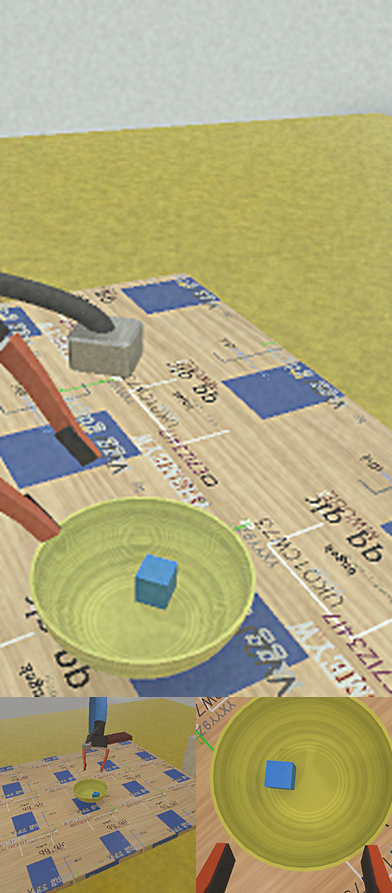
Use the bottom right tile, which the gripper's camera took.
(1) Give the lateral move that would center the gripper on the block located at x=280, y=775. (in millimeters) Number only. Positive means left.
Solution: +25
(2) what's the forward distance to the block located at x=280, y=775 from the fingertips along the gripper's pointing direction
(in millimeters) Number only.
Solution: 100
